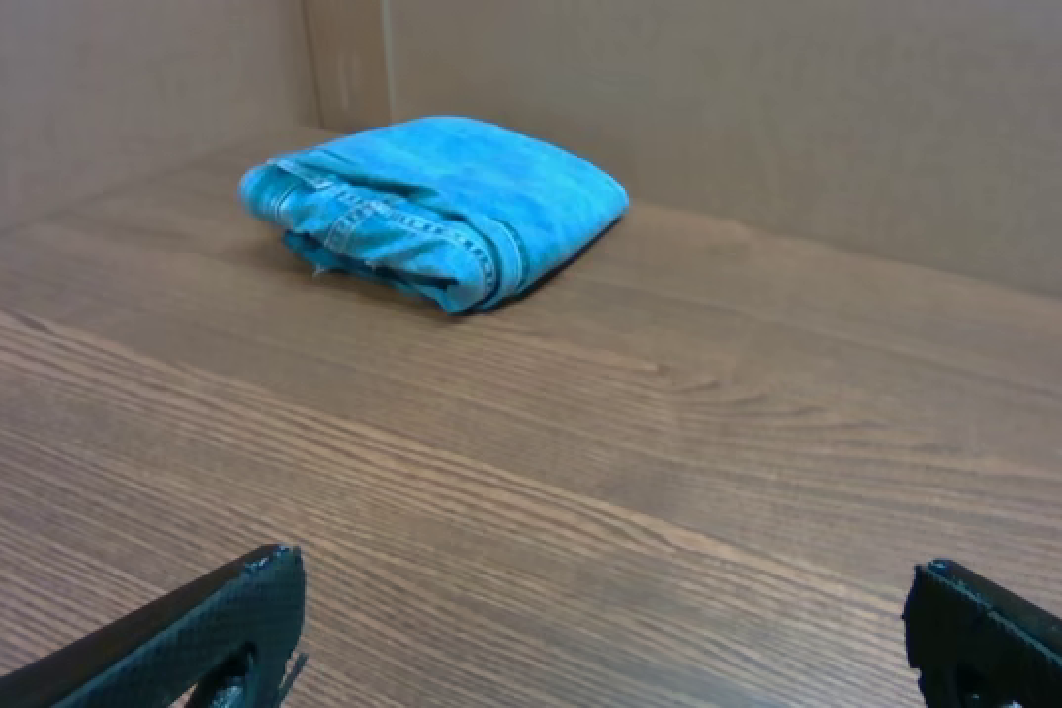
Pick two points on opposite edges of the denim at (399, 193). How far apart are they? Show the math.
Physical size ≈ 21.1 cm
Endpoints: (285, 156), (574, 252)
Size in pixels = √((574 − 285)² + (252 − 156)²) = 305 px
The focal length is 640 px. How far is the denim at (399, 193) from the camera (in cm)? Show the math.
Distance = focal length × physical size / size in pixels = 640 × 21.1 / 305 = 44.3 cm
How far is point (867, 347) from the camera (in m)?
0.458
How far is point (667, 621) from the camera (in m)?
0.267
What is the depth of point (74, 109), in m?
0.484
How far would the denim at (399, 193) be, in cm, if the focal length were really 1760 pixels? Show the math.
Distance = focal length × physical size / size in pixels = 1760 × 21.1 / 305 = 121.8 cm
